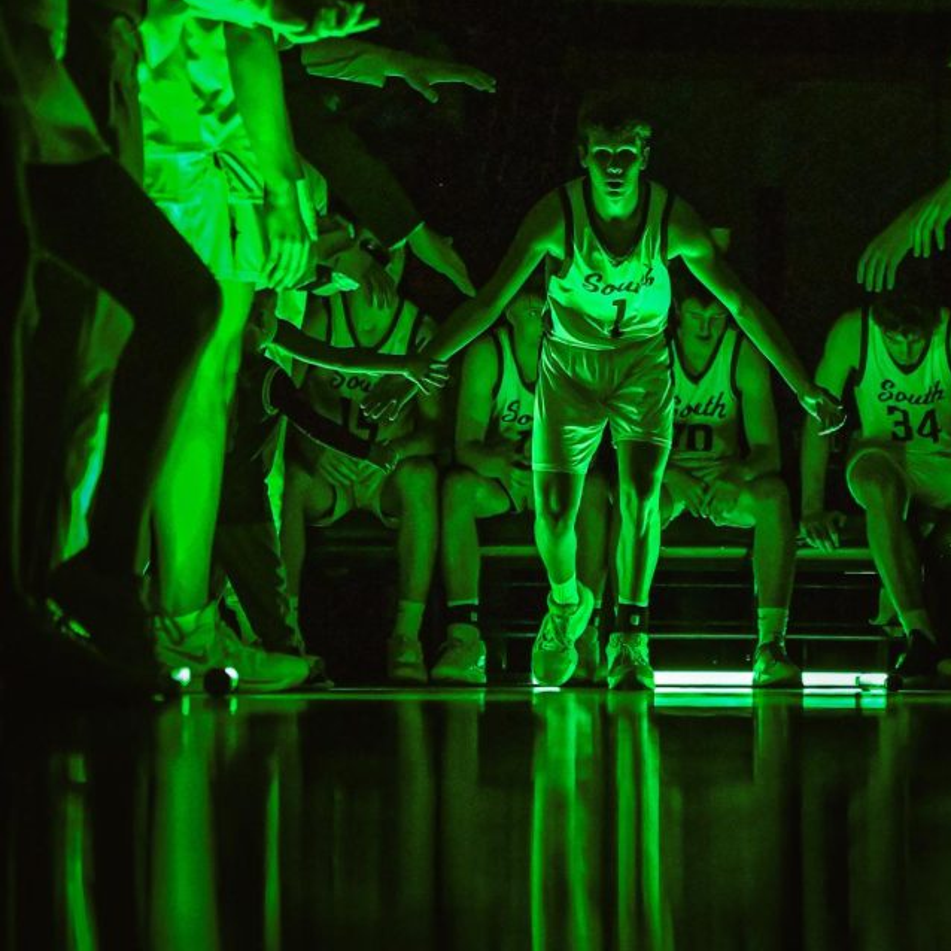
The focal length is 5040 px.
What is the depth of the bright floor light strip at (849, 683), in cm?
1548.7
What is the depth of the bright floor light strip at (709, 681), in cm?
1574.7
